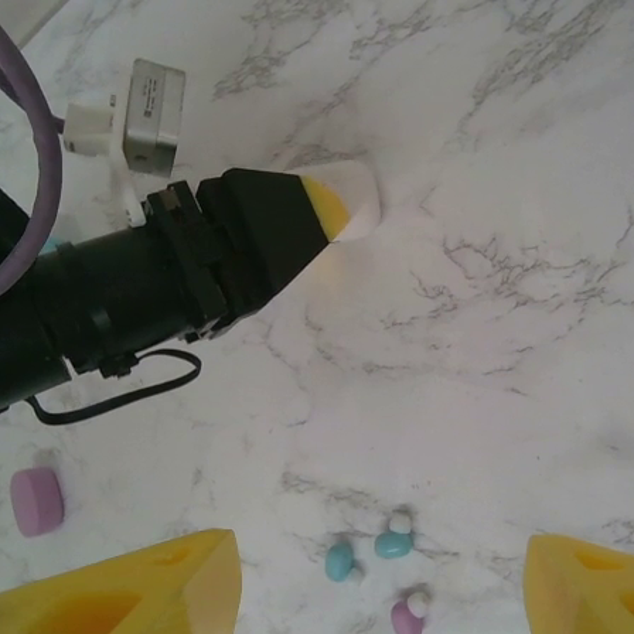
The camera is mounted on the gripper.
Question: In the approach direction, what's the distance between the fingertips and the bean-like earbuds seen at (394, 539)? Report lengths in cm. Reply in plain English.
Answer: Approximately 16.0 centimetres.

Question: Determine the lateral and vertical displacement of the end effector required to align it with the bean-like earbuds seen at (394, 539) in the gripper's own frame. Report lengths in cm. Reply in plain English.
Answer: It's 0.6 centimetres right and 15.8 centimetres down in the gripper's frame.

